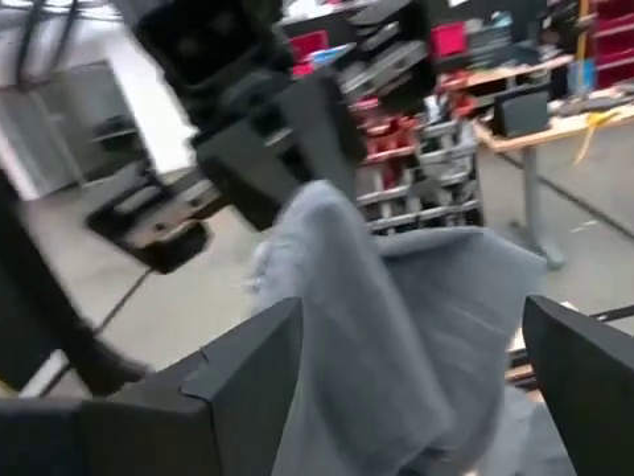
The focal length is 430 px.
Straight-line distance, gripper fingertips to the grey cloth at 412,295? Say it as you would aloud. Six centimetres
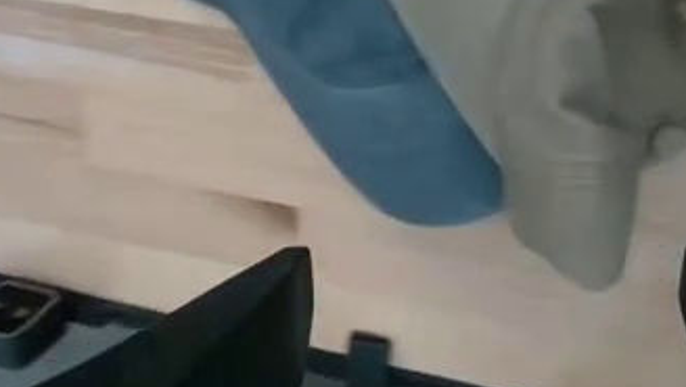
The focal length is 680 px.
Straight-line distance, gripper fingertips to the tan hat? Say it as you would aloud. Sixteen centimetres
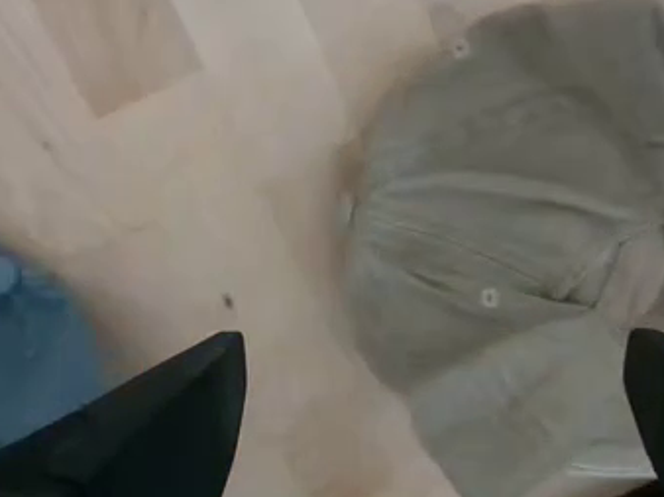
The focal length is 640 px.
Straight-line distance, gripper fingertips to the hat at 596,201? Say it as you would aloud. Eighteen centimetres
